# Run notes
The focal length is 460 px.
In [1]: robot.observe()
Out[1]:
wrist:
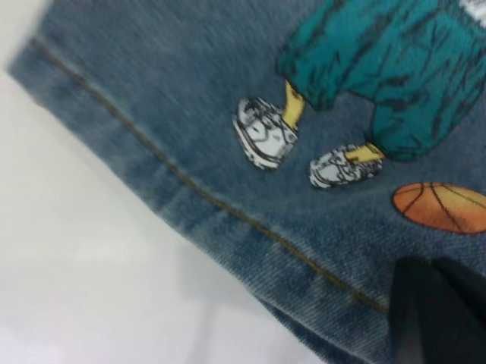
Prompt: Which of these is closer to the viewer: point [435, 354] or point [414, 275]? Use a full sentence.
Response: Out of point [435, 354] and point [414, 275], closest to the camera is point [435, 354].

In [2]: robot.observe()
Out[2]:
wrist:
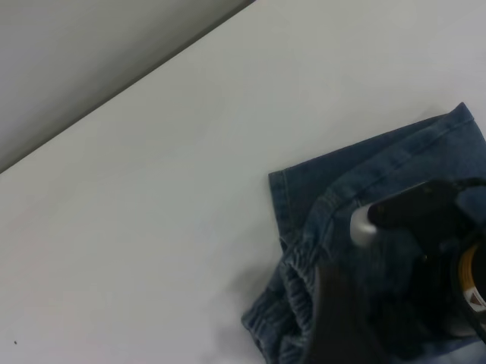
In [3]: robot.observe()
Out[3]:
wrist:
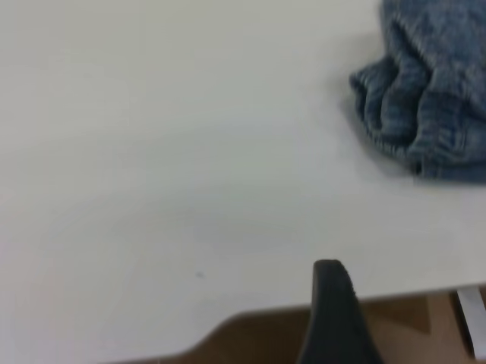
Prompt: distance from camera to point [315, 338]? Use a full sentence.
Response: From where the picture was taken, point [315, 338] is about 3.5 inches away.

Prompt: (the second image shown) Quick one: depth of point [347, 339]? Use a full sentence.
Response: Point [347, 339] has a depth from the camera of 3.5 inches.

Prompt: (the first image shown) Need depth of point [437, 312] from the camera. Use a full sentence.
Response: Along the camera's viewing axis, point [437, 312] is 3.8 inches out.

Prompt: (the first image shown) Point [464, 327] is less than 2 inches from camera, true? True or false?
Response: false

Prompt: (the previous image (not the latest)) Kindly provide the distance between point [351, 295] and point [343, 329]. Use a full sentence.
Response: The Euclidean distance from point [351, 295] to point [343, 329] measures 0.6 inches.

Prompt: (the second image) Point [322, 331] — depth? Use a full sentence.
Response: Point [322, 331] sits 3.6 inches from the camera.

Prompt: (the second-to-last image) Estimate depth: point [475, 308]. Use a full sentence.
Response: The distance from the camera to point [475, 308] is 4.8 inches.

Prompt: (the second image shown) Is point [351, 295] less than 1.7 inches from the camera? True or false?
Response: false

